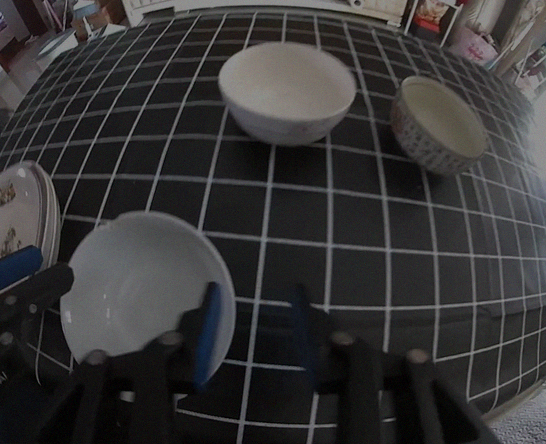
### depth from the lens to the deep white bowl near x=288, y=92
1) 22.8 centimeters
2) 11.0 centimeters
1)

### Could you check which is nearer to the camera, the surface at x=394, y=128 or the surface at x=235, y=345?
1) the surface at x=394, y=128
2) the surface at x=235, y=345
2)

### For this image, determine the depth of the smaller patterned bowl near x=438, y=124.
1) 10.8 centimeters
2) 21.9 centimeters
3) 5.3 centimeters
2)

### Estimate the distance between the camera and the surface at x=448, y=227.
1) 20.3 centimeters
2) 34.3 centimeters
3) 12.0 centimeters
1)

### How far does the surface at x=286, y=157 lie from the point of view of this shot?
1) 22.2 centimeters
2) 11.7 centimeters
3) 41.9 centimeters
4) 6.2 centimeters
1)

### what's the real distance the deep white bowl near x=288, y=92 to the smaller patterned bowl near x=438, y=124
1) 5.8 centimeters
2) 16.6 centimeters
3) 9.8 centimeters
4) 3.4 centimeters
2)

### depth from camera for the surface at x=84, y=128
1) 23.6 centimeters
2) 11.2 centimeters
1)

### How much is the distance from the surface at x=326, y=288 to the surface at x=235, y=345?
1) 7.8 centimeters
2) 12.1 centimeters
1)

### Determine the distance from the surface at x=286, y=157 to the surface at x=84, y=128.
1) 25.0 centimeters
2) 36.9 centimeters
1)

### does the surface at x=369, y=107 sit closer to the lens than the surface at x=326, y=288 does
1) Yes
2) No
2)

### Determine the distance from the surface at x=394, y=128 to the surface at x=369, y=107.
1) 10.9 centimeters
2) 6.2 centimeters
2)

